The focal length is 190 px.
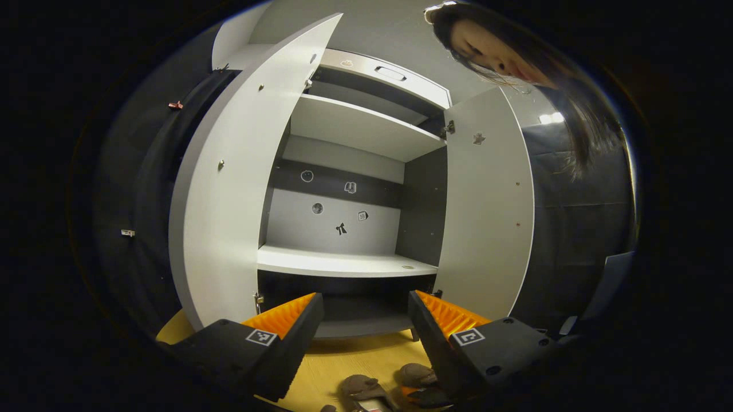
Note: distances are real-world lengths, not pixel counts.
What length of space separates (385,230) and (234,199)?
2.004 ft

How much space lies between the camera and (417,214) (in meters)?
0.638

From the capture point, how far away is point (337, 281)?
0.620 meters

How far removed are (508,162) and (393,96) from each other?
1.466 ft

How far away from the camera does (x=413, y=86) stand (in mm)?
487

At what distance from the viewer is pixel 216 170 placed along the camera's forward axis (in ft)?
0.352

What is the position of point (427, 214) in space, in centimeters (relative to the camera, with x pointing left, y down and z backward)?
(-20.4, 2.0, -58.7)

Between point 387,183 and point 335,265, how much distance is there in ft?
1.440

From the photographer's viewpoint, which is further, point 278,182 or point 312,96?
point 278,182

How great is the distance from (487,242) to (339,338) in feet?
1.463

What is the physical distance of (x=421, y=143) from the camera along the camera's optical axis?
56.7 cm

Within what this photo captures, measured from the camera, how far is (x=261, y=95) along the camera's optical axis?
0.141 m

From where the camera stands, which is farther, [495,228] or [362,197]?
[362,197]

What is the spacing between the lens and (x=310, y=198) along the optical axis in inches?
24.61

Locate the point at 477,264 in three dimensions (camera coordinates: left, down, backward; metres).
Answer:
(-0.265, 0.149, -0.362)

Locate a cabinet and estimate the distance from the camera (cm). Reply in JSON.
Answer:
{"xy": [355, 171], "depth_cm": 68.9}

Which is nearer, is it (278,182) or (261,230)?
(261,230)

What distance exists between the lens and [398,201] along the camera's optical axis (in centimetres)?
74.8
